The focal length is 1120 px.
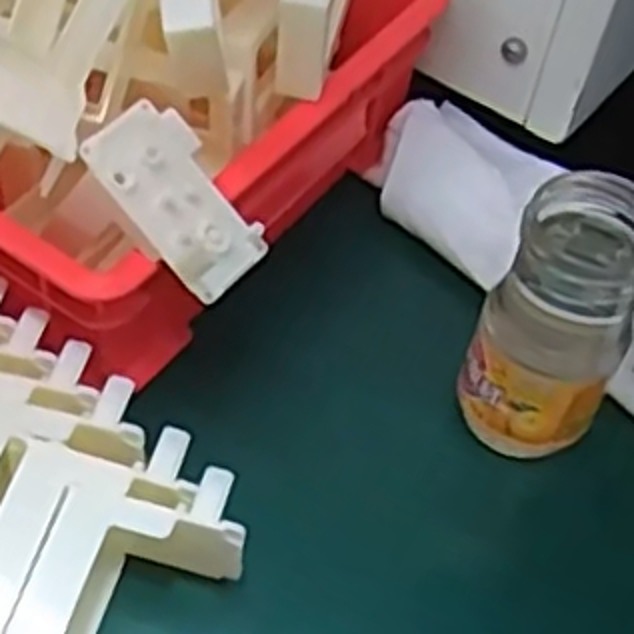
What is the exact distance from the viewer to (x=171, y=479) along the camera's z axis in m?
0.431

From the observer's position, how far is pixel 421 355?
54.1cm

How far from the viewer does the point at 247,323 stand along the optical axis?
0.539 m

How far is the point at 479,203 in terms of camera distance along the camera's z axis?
574mm

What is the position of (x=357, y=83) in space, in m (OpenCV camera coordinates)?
(0.018, -0.106, 0.533)

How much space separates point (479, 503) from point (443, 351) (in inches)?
3.28

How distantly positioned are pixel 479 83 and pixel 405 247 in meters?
0.095

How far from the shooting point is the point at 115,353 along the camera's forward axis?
19.58 inches

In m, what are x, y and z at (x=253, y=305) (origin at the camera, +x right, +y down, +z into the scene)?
(-0.031, -0.006, 0.547)

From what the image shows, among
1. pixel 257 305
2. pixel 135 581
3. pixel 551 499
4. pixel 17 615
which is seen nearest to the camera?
pixel 17 615

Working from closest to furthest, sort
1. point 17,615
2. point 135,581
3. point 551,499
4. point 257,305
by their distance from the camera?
point 17,615 → point 135,581 → point 551,499 → point 257,305

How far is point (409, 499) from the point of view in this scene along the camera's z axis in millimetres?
490

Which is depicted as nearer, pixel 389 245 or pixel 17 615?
pixel 17 615

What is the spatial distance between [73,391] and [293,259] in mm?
160

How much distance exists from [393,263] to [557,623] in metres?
0.201

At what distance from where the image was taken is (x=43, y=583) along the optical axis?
0.394 metres

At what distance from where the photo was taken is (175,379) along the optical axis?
50.8 cm

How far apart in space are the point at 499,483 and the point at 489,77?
0.715 feet

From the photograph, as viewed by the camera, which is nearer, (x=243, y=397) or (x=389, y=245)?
(x=243, y=397)

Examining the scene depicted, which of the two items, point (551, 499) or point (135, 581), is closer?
point (135, 581)

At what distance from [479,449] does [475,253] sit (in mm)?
110

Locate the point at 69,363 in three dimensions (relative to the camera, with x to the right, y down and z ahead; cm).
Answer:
(-10.1, 1.9, 45.5)

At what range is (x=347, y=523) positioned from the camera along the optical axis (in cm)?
47.8
